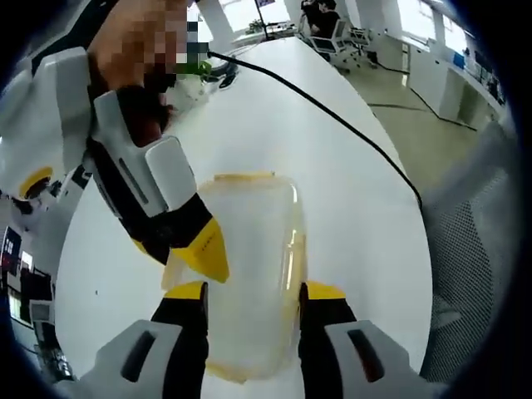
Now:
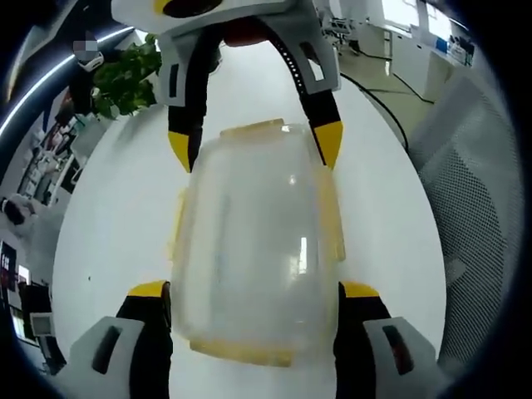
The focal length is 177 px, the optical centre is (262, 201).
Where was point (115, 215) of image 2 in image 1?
[116, 237]
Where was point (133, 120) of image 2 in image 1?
hidden
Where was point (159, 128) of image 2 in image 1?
hidden
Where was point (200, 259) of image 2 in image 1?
hidden
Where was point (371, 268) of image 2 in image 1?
hidden
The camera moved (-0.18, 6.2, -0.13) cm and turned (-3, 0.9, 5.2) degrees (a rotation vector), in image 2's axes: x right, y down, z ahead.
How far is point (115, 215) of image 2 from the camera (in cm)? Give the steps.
In image 1: (116, 237)
Lens distortion: too large to triangulate
Estimated depth ≈ 28.4 cm
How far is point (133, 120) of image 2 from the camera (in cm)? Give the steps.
In image 1: hidden, so can't triangulate
Estimated depth ≈ 57.3 cm
